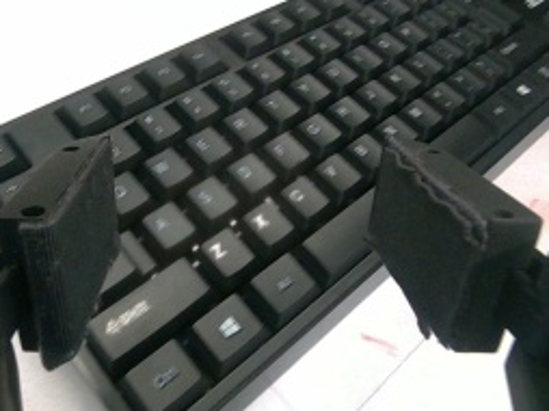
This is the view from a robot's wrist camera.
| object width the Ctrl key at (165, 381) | 0.020 m |
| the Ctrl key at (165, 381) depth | 0.130 m |
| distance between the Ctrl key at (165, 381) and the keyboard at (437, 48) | 0.202 m |
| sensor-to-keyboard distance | 0.228 m |
